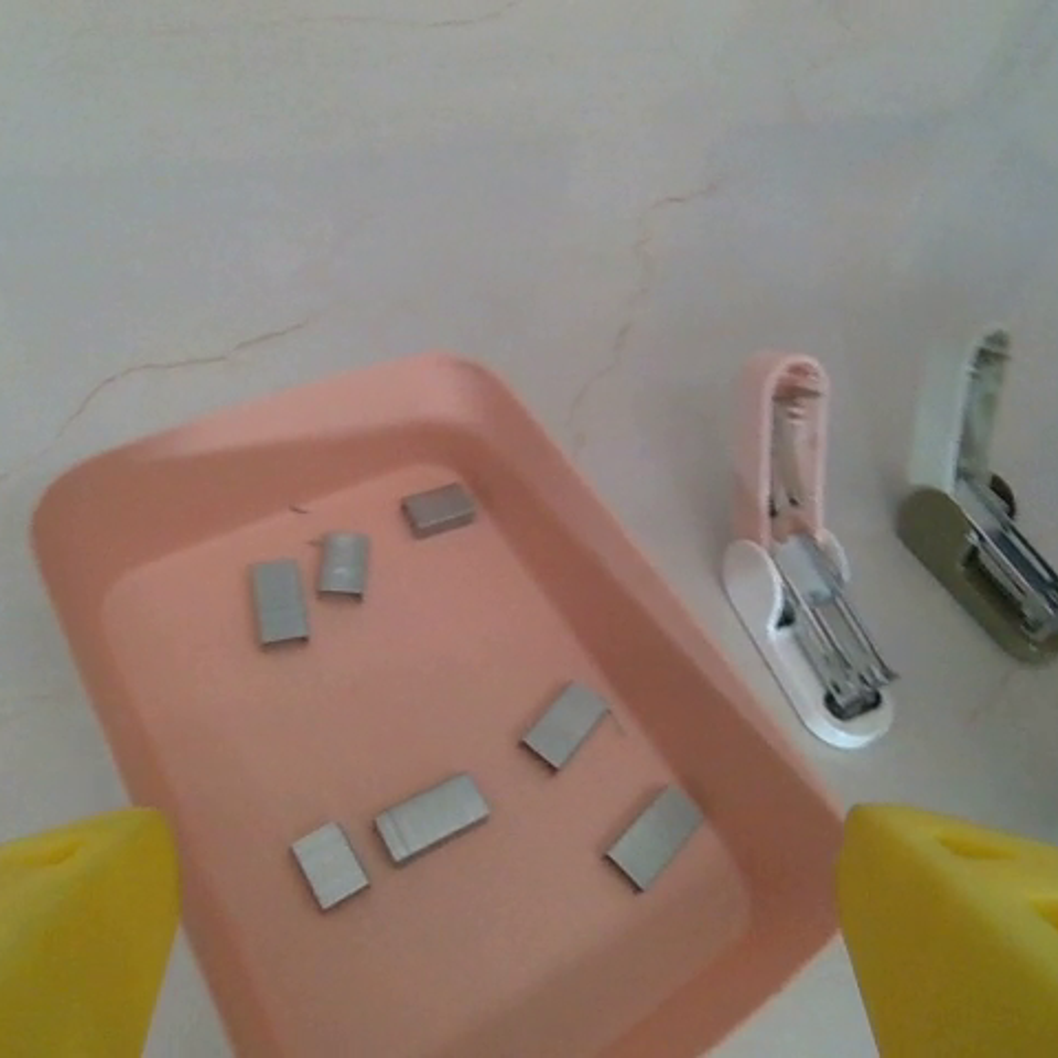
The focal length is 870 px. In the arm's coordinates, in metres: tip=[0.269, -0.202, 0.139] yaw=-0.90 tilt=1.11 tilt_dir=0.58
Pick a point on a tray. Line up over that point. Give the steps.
Tray: at (87, 552)
Going straight down, the gripper lands at: (407, 1020)
Error right in the picture ~ -0.091 m
Error up in the picture ~ 0.101 m
Picture right, in the arm's axes = (cos(yaw), sin(yaw)) = (cos(-0.90), sin(-0.90)) = (0.622, -0.783)
Picture up, in the arm's axes = (-sin(yaw), cos(yaw)) = (0.783, 0.622)
Move = error right * picture right + error up * picture up = -0.091 * (0.622, -0.783) + 0.101 * (0.783, 0.622) = (0.022, 0.134) m
New position = tip + move = (0.269, -0.202) + (0.022, 0.134) = (0.291, -0.068) m
Distance to move = sqrt(0.022**2 + 0.134**2) = 0.136 m
Lined up before the move (within 0.02 m)? 0.136 >= 0.02, so no
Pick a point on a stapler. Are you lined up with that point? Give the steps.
Stapler: at (801, 569)
Going straight down, the gripper lands at: (407, 1020)
Error right in the picture ~ 0.107 m
Error up in the picture ~ 0.116 m
Picture right, in the arm's axes = (cos(yaw), sin(yaw)) = (cos(-0.90), sin(-0.90)) = (0.622, -0.783)
Picture up, in the arm's axes = (-sin(yaw), cos(yaw)) = (0.783, 0.622)
Move = error right * picture right + error up * picture up = 0.107 * (0.622, -0.783) + 0.116 * (0.783, 0.622) = (0.157, -0.012) m
New position = tip + move = (0.269, -0.202) + (0.157, -0.012) = (0.426, -0.214) m
Distance to move = sqrt(0.157**2 + (-0.012)**2) = 0.157 m
Lined up (within 0.02 m)? 0.157 >= 0.02, so no
